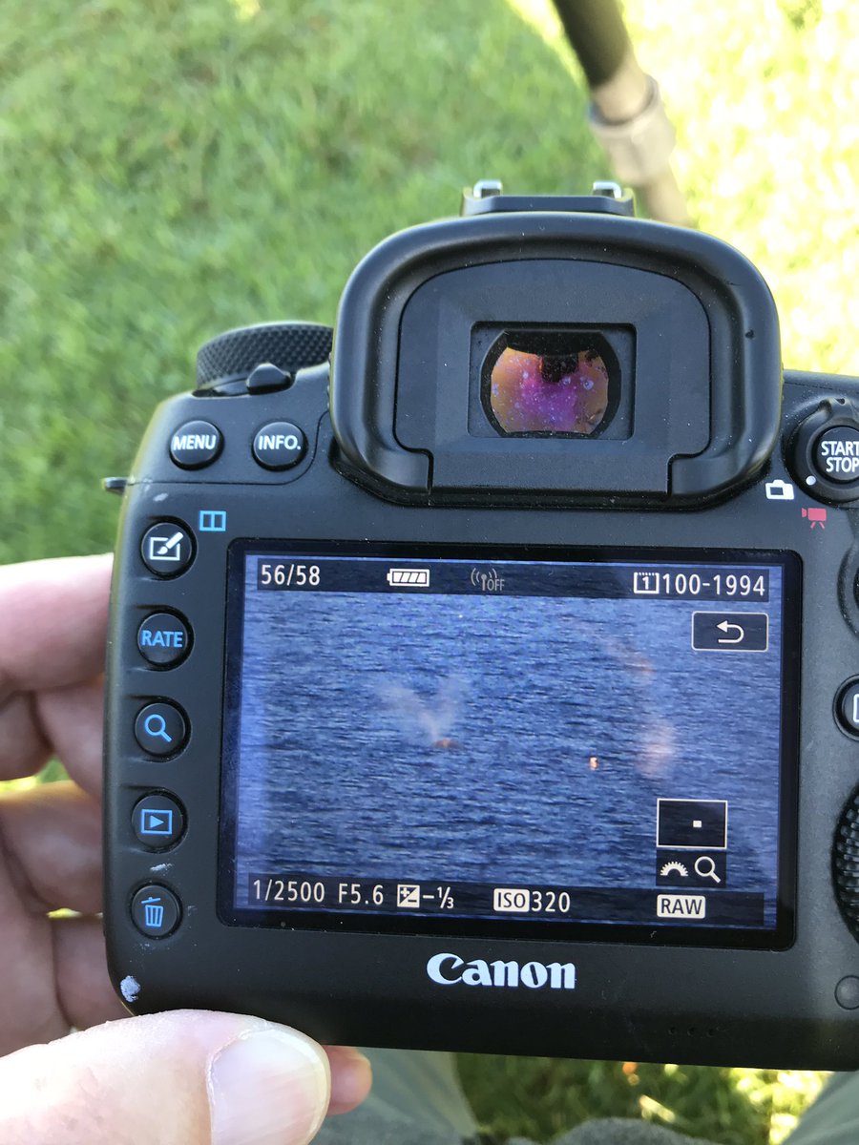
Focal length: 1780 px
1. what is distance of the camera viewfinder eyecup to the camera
221 mm
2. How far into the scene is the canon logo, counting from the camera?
221 mm
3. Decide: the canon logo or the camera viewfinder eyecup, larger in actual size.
the camera viewfinder eyecup
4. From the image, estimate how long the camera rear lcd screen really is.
70 mm
